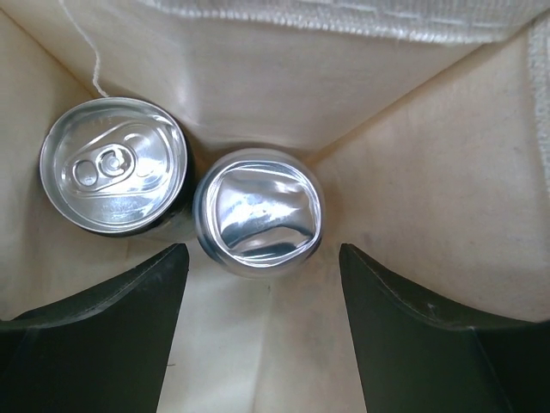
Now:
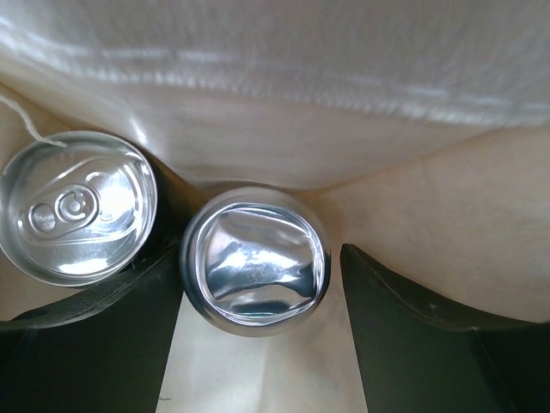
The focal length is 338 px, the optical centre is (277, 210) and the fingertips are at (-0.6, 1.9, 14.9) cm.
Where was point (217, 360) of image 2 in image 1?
[219, 329]
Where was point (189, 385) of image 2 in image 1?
[192, 355]
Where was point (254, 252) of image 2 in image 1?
[258, 201]
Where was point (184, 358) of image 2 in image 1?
[187, 327]
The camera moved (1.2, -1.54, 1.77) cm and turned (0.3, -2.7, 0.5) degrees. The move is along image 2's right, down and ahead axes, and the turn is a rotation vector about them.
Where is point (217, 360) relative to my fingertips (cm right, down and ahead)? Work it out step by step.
In image 1: (219, 329)
Lens distortion: small
Corrected for the turn = (219, 329) rotated by (-0.3, 2.7, -0.5) degrees = (236, 331)
Disparity in y = 331 − 360 = -29 px
Pixels from centre = 331 − 210 = 121 px
Depth = (focal length × move down − pixels from centre × move ahead) / disparity = (338 × (-1.54) − 121 × 1.77) / (-29) = (-520.52 − 214.17) / (-29) = -734.69 / (-29) = 25.3 cm
Right of the camera = (x − centre x) × depth / focal length = (217 − 277) × 25.3 / 338 = -4.5 cm
Down from the camera = (y − centre y) × depth / focal length = (360 − 210) × 25.3 / 338 = 11.2 cm
Offset = (right, down, depth) − fingertips = (-4.5, 11.2, 25.3) − (-0.6, 1.9, 14.9) = (-3.9, 9.3, 10.4) cm
Between the fingers? no
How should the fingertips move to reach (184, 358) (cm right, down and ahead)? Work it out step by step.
In image 1: (187, 327)
Lens distortion: small
Corrected for the turn = (187, 327) rotated by (-0.3, 2.7, -0.5) degrees = (205, 328)
Disparity in y = 328 − 358 = -30 px
Pixels from centre = 328 − 210 = 118 px
Depth = (focal length × move down − pixels from centre × move ahead) / disparity = (338 × (-1.54) − 118 × 1.77) / (-30) = (-520.52 − 208.86) / (-30) = -729.38 / (-30) = 24.3 cm
Right of the camera = (x − centre x) × depth / focal length = (184 − 277) × 24.3 / 338 = -6.7 cm
Down from the camera = (y − centre y) × depth / focal length = (358 − 210) × 24.3 / 338 = 10.6 cm
Offset = (right, down, depth) − fingertips = (-6.7, 10.6, 24.3) − (-0.6, 1.9, 14.9) = (-6.1, 8.7, 9.4) cm
Between the fingers? no
